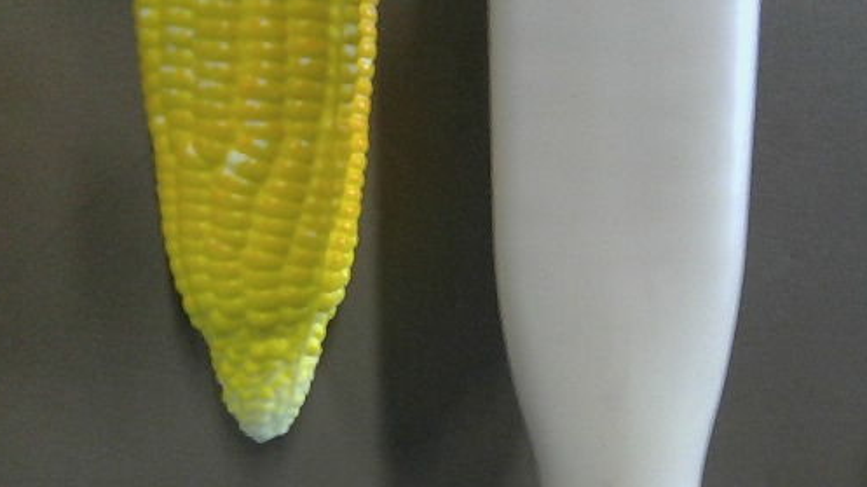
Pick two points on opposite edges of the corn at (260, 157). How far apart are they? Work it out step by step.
Physical size ≈ 4.3 cm
Edges: (156, 157), (365, 157)
Apparent size = 365 - 156 = 209 px
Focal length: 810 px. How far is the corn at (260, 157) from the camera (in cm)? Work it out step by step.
Depth = focal length × physical size / apparent size = 810 × 4.3 / 209 = 16.7 cm
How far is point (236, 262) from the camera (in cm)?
17.1
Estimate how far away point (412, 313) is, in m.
0.22
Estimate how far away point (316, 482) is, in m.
0.23
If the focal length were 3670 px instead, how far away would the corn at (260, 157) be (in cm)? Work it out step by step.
Depth = focal length × physical size / apparent size = 3670 × 4.3 / 209 = 75.5 cm
